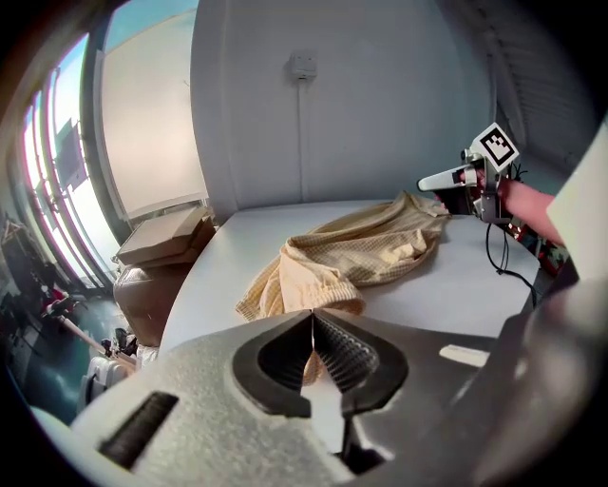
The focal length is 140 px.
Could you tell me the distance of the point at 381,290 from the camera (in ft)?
0.660

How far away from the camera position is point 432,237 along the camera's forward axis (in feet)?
0.947

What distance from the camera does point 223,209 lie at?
0.497 meters

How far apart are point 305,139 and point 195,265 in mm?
525

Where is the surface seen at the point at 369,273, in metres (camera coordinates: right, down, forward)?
(0.103, 0.055, 0.225)

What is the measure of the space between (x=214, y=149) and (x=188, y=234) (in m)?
0.300

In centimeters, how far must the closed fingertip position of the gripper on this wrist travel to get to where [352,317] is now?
3.1

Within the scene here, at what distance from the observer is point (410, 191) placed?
69.1 centimetres

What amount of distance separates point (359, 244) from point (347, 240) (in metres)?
0.029

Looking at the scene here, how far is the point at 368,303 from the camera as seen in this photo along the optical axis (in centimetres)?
18.4

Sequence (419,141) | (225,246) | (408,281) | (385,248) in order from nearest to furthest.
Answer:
(408,281)
(385,248)
(225,246)
(419,141)

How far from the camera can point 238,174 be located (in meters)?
0.465

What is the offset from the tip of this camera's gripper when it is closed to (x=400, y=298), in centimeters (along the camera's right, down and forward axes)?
(13.0, 3.2, 7.4)

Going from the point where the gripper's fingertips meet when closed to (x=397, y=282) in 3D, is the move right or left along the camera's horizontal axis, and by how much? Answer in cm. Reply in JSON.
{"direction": "right", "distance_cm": 14.1}

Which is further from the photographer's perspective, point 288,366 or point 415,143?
point 415,143

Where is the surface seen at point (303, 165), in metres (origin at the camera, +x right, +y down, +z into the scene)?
(-0.015, -0.288, 0.507)

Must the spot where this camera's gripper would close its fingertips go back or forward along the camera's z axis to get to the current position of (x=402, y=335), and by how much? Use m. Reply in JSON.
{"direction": "back", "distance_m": 0.051}

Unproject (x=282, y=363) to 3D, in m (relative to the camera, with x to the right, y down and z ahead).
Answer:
(-0.015, 0.073, 0.069)

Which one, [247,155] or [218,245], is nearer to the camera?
[218,245]

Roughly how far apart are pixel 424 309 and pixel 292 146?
57.8 centimetres

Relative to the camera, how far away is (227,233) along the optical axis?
1.263ft

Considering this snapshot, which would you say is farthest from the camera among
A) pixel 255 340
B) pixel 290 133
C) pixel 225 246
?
pixel 290 133

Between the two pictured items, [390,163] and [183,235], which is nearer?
[183,235]

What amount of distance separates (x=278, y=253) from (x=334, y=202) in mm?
359

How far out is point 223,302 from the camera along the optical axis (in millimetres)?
203

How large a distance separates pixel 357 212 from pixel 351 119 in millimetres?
379

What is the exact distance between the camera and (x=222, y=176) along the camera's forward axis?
1.446 ft
